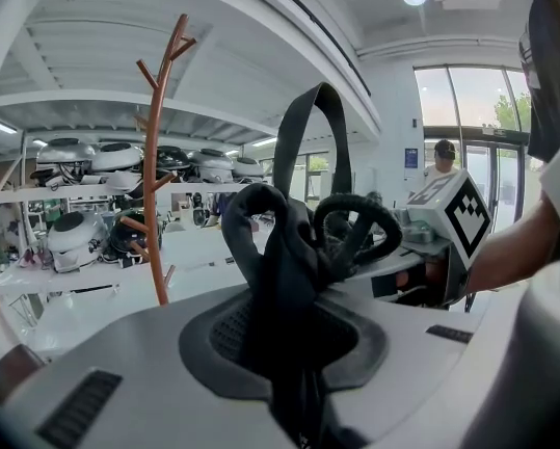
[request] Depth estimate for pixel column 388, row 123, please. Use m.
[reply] 3.256 m
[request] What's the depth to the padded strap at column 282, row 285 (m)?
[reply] 0.089 m
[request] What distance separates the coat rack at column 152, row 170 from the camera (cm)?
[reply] 37.5 cm
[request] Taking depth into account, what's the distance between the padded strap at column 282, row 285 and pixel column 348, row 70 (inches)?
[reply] 114.6 in
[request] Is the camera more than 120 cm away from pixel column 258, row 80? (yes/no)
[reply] yes
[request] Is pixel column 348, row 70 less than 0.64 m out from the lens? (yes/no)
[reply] no
